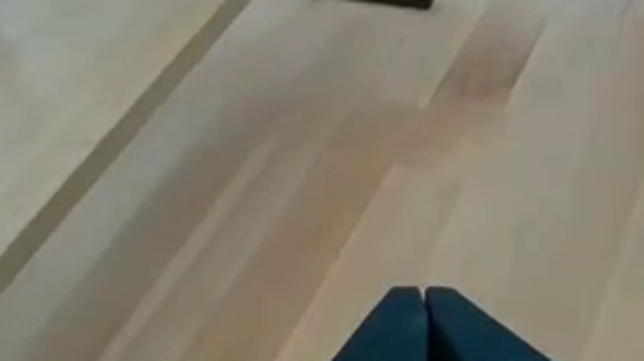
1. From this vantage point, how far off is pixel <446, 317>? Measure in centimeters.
Pixel <446, 317> sits about 9.4 cm away.
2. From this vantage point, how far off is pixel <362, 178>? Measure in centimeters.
Pixel <362, 178> sits about 46.3 cm away.
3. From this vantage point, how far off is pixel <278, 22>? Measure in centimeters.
Pixel <278, 22> sits about 59.3 cm away.
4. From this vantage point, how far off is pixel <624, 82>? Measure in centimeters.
Pixel <624, 82> sits about 46.6 cm away.
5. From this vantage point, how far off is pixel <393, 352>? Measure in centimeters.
Pixel <393, 352> sits about 8.3 cm away.
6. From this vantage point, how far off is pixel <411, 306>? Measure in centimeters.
Pixel <411, 306> sits about 9.8 cm away.
